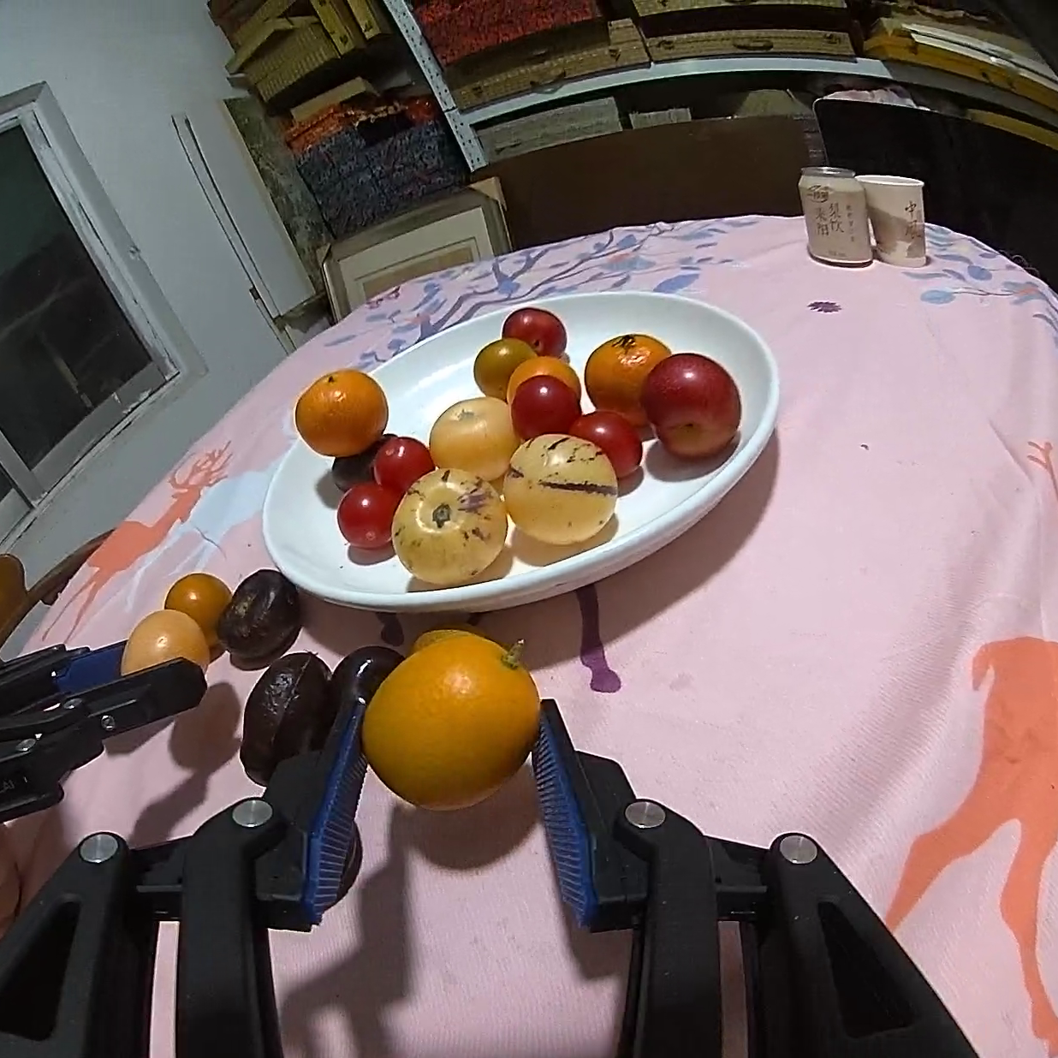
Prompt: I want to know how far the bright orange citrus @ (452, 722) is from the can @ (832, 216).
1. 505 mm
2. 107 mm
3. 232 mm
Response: 1. 505 mm

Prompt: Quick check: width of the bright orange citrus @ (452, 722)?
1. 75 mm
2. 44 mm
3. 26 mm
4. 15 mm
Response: 2. 44 mm

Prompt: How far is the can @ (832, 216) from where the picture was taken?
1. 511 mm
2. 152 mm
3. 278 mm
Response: 3. 278 mm

